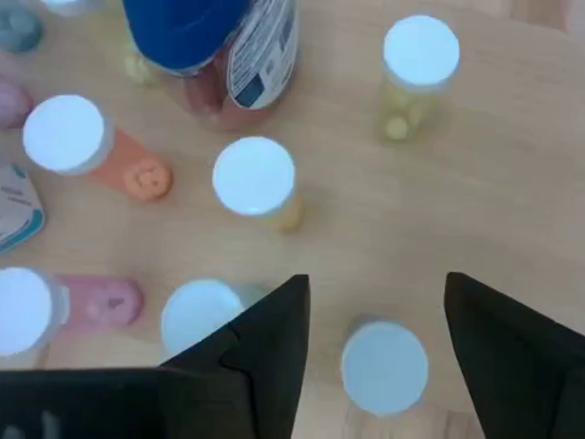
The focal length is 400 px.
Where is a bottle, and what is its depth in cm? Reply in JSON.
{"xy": [76, 145], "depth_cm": 12.8}
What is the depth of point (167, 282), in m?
0.18
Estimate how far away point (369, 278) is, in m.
0.18
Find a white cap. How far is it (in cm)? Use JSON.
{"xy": [255, 177], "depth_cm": 12.6}
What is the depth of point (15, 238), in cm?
17.6
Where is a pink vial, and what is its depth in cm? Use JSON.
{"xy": [29, 304], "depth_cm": 11.9}
